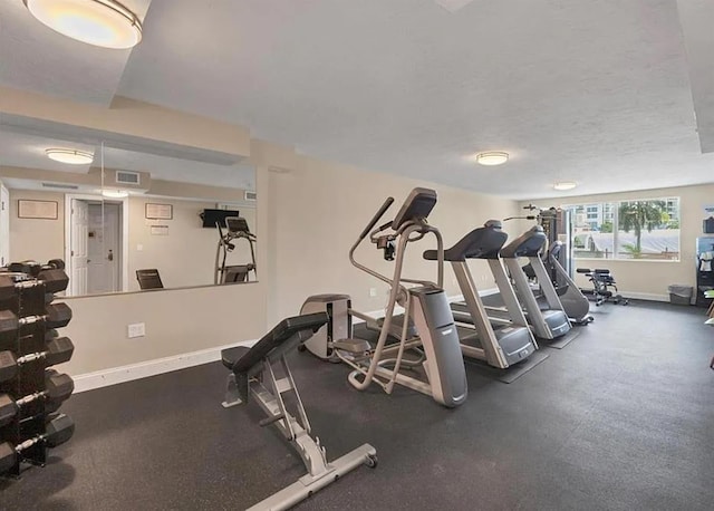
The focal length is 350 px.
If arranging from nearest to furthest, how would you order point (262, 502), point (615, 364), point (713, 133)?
1. point (262, 502)
2. point (713, 133)
3. point (615, 364)

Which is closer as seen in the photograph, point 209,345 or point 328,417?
point 328,417

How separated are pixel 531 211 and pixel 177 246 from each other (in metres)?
8.32

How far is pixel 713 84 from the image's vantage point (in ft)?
6.40

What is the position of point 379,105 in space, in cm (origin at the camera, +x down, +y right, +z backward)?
(-120, 18, -280)

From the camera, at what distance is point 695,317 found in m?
5.34

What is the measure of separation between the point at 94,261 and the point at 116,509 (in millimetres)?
2061

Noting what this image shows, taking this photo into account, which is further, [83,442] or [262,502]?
[83,442]

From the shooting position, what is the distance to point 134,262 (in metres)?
3.14

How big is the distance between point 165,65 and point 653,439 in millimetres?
3778

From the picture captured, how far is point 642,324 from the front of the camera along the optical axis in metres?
5.00

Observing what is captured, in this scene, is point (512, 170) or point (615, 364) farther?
point (512, 170)

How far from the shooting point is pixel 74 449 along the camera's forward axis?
204cm

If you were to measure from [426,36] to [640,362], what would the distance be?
3.69 meters

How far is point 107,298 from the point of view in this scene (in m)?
2.97

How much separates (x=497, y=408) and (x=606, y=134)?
287 cm

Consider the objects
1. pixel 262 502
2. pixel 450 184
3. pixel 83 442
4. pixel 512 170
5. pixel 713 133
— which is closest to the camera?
pixel 262 502

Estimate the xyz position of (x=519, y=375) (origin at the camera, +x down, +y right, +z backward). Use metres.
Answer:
(1.09, 1.47, -3.19)

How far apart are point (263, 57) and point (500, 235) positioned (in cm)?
264

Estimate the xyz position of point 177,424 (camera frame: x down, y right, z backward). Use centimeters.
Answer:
(112, -119, -232)

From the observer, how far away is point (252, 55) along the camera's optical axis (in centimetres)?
205

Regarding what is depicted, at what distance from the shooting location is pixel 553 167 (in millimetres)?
4988

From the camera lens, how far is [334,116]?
10.1 ft
